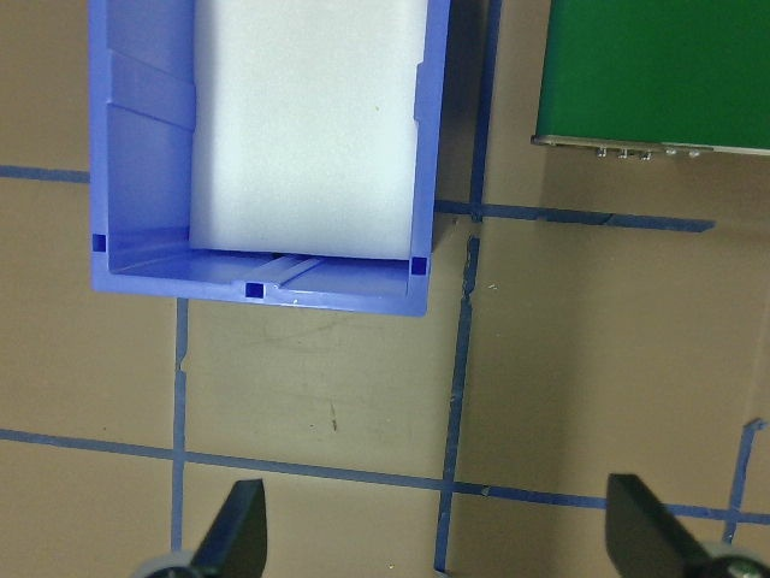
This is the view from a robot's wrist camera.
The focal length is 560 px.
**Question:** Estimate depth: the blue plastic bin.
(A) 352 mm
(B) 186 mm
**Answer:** (A)

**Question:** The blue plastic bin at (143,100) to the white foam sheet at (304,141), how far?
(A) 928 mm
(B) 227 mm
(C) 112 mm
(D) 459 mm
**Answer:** (C)

